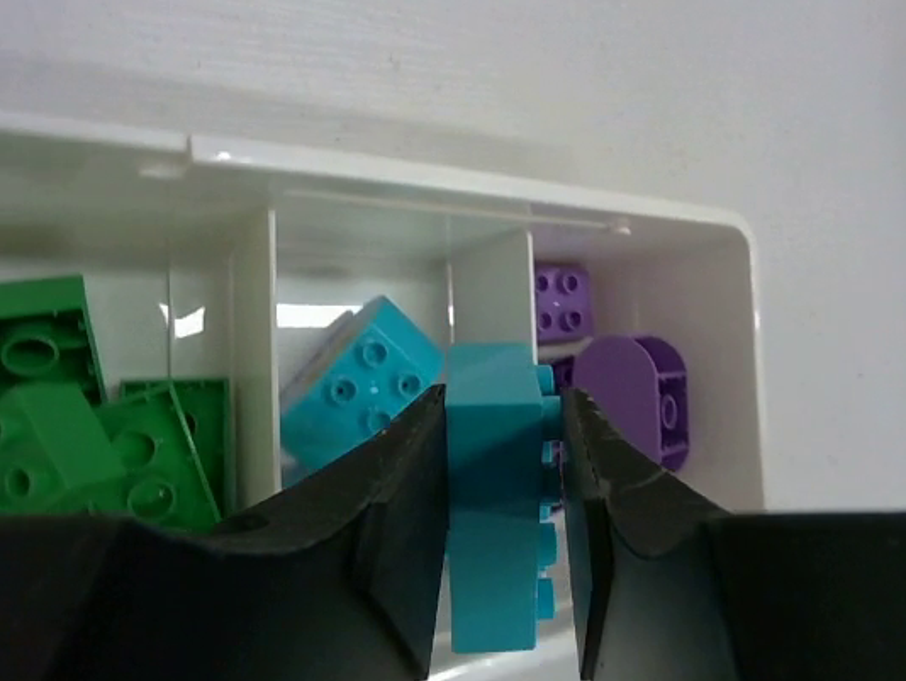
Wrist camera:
### Could you say whether the teal lego near (x=503, y=408) or the green brick near (x=43, y=323) is closer to the end effector tips?
The teal lego.

